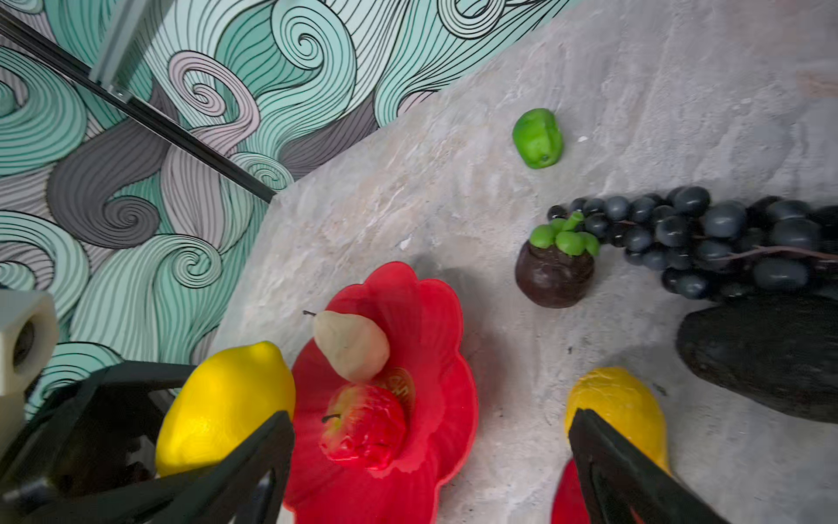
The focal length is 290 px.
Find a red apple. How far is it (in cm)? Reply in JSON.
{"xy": [365, 428], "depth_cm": 25.1}
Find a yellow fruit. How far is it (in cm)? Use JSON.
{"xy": [240, 386], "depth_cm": 15.5}
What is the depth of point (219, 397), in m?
0.150
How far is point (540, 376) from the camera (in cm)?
24.3
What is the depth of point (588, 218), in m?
0.240
